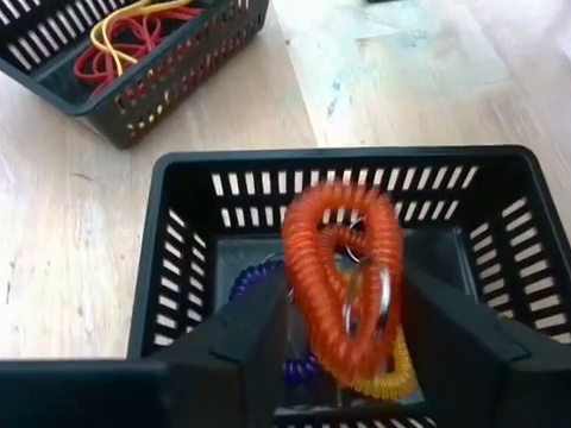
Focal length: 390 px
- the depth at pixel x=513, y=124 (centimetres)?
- It's about 22 cm away.
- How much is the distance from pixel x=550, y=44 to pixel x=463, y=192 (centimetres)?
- About 17 cm apart.
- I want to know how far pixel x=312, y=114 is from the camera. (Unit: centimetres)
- I'd say 23 cm.
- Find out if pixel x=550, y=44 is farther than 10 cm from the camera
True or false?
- True.
